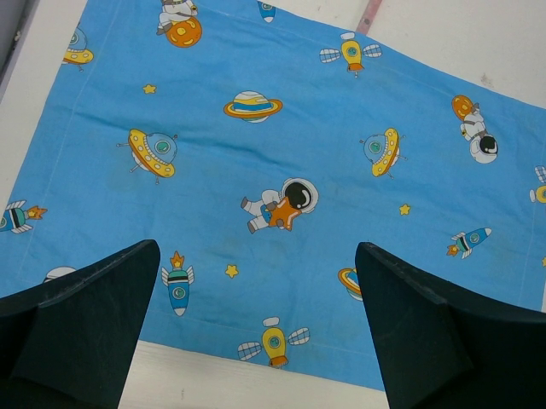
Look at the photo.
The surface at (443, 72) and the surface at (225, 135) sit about 10.3 in from each other.
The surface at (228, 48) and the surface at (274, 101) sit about 2.8 in from each other.
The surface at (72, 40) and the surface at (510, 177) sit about 19.1 in from each other.
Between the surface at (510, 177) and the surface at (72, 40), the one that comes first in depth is the surface at (72, 40).
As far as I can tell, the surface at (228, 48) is 13.2 in from the camera.
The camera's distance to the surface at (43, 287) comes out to 3.6 in.
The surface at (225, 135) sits 12.9 in from the camera.
